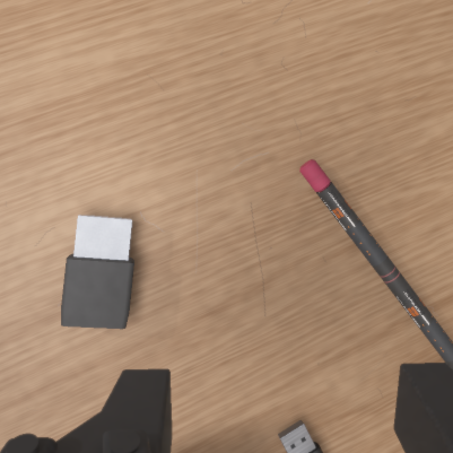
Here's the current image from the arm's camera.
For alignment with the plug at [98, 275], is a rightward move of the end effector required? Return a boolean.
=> false
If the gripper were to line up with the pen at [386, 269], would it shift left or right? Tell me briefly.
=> For alignment with the pen at [386, 269], the direction of travel is right.
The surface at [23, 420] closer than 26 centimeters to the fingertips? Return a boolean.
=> true
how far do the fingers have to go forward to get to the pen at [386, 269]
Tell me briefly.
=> The approach depth from the fingertips to the pen at [386, 269] is about 11.6 centimeters.
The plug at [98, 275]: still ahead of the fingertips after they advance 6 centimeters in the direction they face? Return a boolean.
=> true
